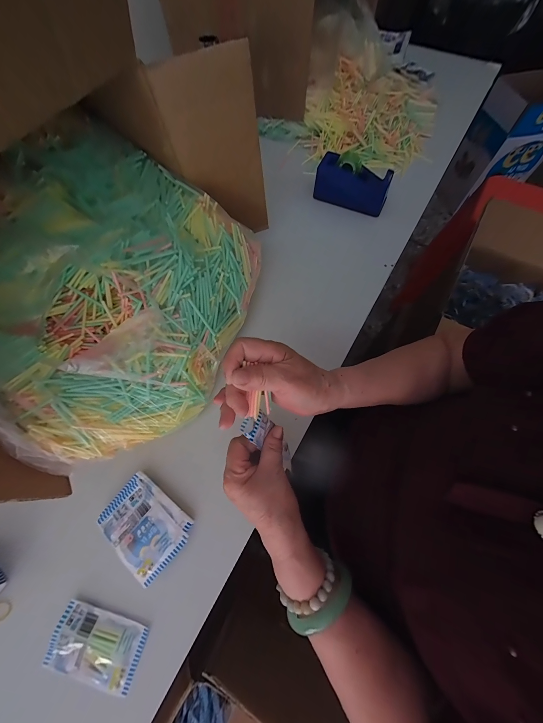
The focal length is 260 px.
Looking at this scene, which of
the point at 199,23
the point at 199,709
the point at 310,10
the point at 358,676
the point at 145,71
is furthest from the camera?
the point at 199,23

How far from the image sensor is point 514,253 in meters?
0.644

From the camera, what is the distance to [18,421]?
0.930 ft

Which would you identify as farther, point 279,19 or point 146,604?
point 279,19

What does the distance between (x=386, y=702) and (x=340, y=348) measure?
57.8 centimetres

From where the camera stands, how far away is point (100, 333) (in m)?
0.359

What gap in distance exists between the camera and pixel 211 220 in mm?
396

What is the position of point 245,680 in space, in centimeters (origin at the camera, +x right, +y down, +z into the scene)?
(-3.6, 45.2, 36.6)

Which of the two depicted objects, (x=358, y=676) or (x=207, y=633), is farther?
(x=207, y=633)

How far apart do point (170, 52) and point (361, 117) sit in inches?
20.59

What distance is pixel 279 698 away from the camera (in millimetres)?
360

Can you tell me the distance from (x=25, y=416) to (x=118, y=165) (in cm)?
35.6

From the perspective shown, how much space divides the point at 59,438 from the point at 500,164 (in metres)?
1.822

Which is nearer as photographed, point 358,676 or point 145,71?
point 358,676

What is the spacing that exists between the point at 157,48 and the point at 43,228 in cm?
72.2

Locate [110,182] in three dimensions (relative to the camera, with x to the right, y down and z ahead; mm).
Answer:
(-226, -252, 363)

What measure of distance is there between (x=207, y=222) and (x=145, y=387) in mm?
263

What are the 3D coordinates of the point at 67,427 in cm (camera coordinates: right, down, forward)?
(-24.0, 7.8, 30.4)

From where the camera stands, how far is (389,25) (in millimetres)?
686

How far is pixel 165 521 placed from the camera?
1.096 feet

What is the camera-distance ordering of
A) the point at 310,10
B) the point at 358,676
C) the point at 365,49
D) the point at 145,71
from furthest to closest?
1. the point at 365,49
2. the point at 310,10
3. the point at 145,71
4. the point at 358,676

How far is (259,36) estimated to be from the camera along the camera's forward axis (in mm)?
524

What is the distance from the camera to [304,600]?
243 mm
